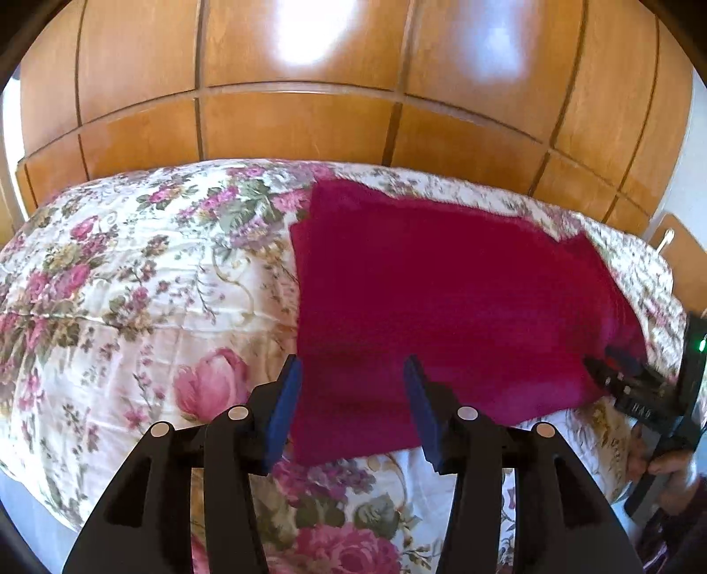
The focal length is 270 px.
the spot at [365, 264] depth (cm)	20
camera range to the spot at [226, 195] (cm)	32
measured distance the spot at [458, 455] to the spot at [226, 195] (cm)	37
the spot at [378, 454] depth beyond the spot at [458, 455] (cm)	7
